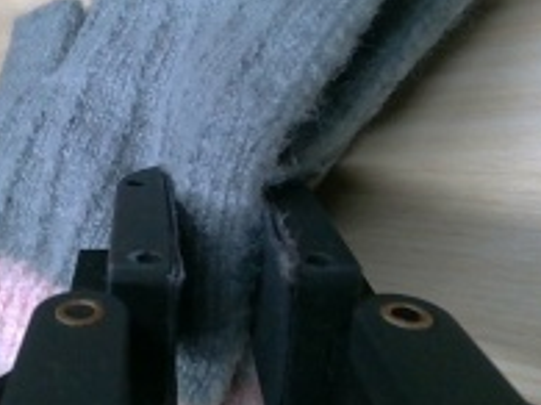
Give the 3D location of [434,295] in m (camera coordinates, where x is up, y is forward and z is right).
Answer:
(-0.015, 0.108, 0.026)

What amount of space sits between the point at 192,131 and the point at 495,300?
0.054m

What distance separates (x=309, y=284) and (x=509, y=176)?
4.9 cm

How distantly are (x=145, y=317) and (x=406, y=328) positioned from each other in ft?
0.094

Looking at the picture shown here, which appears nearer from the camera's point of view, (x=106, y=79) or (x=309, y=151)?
(x=309, y=151)

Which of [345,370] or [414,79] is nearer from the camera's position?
[345,370]

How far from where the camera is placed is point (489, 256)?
0.105 metres

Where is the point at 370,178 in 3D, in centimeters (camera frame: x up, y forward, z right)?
(0.4, 11.0, 1.7)

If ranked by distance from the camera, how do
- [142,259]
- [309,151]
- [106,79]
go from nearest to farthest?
[142,259] < [309,151] < [106,79]

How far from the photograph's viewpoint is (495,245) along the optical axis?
104 millimetres

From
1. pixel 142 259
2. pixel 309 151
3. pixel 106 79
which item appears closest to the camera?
pixel 142 259

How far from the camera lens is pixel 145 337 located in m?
0.072

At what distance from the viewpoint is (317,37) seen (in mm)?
89

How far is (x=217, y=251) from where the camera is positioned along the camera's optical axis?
0.090 metres

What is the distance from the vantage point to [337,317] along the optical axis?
74mm

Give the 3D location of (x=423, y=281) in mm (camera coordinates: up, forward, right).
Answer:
(-13, 109, 25)

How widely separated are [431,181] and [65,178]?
6.6cm

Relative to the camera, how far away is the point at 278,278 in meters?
0.077

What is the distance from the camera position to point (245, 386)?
96 millimetres

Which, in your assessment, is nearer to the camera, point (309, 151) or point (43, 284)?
point (309, 151)

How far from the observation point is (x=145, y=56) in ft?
0.371
